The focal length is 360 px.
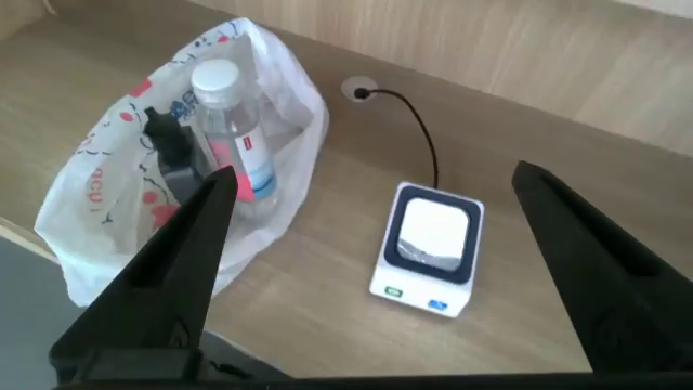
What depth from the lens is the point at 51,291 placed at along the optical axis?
1.063 m

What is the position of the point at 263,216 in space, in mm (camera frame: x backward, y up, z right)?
(-384, -25, -89)

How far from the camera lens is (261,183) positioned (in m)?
0.379

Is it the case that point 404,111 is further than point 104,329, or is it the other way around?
point 404,111

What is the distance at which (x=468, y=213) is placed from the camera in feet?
1.224

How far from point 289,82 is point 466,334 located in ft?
1.205

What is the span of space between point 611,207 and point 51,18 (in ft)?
3.198

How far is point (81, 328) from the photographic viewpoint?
0.064 metres

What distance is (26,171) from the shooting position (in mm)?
458

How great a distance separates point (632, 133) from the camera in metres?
0.494

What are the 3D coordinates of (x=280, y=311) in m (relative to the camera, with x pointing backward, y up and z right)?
(-0.375, -0.126, -0.068)

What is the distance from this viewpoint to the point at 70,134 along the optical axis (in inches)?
19.49

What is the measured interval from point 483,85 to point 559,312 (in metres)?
0.335

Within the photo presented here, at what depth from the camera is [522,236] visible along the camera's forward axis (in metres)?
0.435

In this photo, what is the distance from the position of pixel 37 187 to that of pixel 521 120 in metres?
0.684

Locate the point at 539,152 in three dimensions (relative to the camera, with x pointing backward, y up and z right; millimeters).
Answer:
(-515, 60, 285)

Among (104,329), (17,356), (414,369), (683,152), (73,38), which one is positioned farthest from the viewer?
(17,356)

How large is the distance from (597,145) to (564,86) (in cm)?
11.3

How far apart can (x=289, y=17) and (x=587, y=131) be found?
51.3 centimetres

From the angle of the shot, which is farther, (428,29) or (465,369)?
(428,29)

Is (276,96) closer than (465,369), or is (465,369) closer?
(465,369)

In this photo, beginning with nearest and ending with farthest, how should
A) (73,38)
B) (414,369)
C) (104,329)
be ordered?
(104,329), (414,369), (73,38)

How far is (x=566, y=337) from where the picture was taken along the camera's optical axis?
0.371 meters
